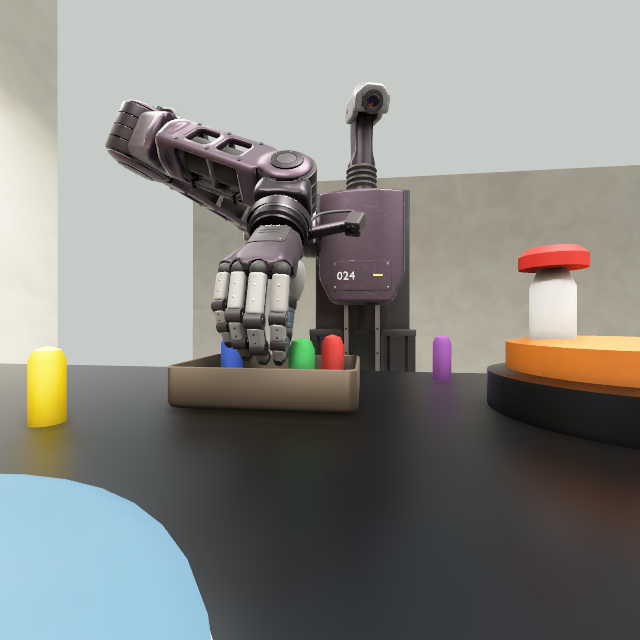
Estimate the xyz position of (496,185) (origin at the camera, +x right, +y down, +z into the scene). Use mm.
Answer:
(2691, -2051, 5190)

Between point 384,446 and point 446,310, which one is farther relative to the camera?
point 446,310

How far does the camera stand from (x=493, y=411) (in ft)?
0.900

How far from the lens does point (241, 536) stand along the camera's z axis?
0.116m

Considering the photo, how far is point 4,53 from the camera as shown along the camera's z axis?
2283 mm

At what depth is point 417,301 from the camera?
17.531ft

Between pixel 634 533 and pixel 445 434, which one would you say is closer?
pixel 634 533

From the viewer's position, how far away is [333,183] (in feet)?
18.075

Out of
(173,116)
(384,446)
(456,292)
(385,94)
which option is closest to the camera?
(384,446)

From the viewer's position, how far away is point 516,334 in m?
5.158

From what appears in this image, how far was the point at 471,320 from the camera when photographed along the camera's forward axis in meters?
5.241

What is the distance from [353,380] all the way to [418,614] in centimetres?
17.9

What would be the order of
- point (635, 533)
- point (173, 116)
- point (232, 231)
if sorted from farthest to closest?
point (232, 231), point (173, 116), point (635, 533)

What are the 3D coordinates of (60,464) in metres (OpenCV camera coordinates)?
(-0.132, 0.074, 0.173)

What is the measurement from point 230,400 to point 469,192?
586.7 centimetres

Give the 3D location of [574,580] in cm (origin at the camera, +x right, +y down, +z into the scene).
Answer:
(7.2, 7.4, 9.7)

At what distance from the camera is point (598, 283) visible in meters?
5.011

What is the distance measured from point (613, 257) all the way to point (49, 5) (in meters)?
6.963

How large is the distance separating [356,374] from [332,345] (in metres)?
0.072

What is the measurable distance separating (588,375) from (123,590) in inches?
10.49

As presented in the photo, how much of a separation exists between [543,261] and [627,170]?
6.725 m

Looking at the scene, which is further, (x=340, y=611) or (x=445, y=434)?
(x=445, y=434)

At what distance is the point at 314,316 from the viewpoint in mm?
5554
